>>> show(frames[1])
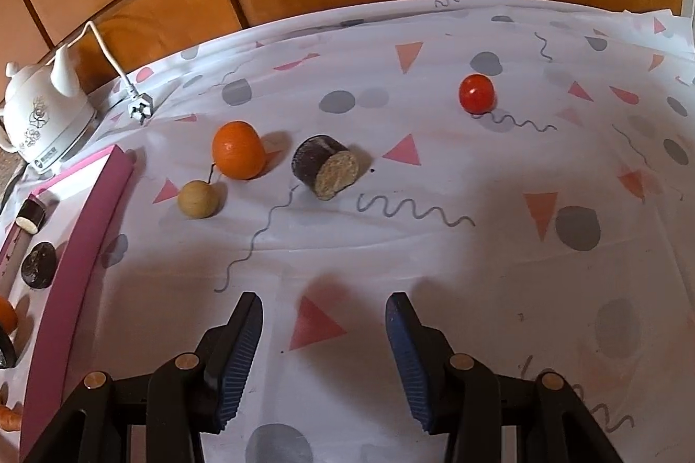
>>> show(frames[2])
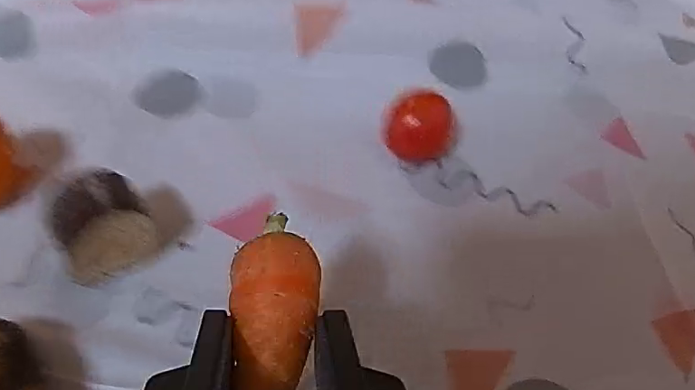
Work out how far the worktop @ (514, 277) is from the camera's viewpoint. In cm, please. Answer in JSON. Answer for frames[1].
{"estimate_cm": 13.5}
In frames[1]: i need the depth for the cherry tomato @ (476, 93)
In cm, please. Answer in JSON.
{"estimate_cm": 20.4}
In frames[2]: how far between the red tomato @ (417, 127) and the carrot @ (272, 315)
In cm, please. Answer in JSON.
{"estimate_cm": 12.5}
